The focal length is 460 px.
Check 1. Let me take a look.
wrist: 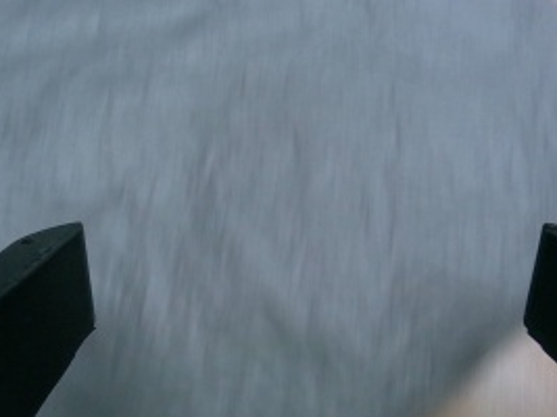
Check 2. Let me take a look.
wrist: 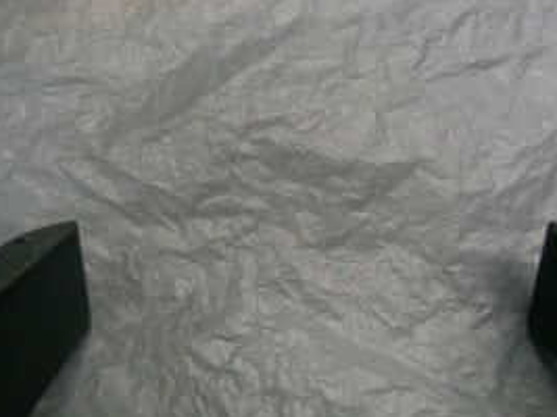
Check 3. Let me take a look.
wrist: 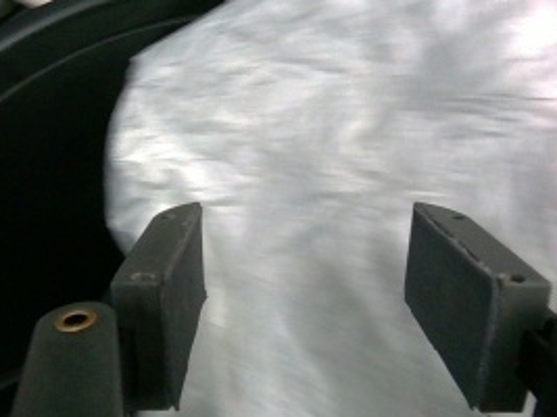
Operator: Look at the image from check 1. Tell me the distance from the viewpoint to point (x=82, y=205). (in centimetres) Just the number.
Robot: 15.7
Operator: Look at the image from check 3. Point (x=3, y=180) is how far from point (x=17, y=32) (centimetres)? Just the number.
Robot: 5.3
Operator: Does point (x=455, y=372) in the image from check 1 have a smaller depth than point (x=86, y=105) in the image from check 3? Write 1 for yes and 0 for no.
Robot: 1
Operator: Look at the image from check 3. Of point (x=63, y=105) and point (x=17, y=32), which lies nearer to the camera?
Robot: point (x=17, y=32)
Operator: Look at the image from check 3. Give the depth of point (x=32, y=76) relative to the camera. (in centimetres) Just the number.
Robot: 15.3
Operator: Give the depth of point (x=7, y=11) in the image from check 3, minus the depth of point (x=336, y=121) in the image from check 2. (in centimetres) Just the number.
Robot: 20.2
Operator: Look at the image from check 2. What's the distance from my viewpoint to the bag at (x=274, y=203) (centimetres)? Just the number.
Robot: 14.0
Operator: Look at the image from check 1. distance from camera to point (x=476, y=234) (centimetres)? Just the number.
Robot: 15.4
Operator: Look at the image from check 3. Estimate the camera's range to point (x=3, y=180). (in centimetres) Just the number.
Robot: 16.1
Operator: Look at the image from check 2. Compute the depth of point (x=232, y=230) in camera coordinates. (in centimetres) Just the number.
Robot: 13.7
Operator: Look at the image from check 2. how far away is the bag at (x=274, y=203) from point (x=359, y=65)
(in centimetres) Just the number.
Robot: 6.2
